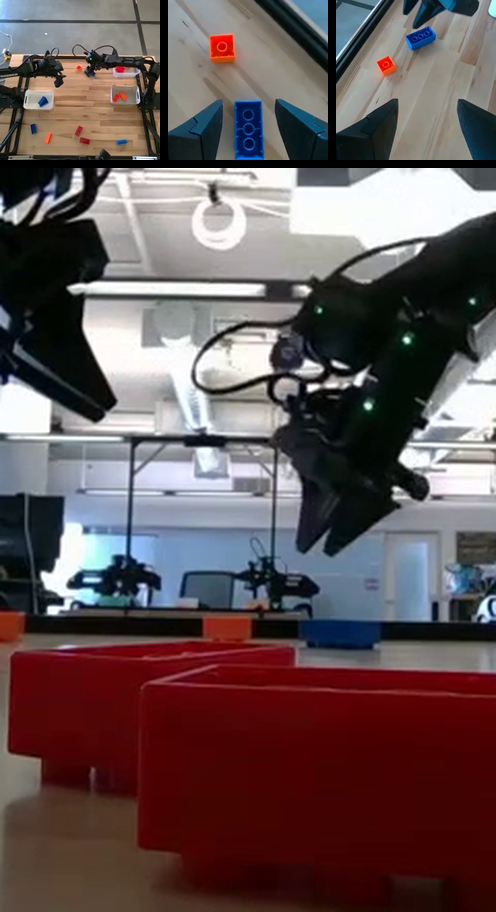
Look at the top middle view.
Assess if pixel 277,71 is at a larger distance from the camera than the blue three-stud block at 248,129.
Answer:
Yes.
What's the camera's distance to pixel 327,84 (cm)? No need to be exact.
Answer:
Its depth is about 21 cm.
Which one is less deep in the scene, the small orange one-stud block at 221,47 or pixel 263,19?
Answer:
It looks like the small orange one-stud block at 221,47 is nearer.
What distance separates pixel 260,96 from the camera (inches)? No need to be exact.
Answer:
Maybe 8 in.
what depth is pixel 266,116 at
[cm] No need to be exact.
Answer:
Depth: 19 cm.
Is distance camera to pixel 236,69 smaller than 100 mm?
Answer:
No.
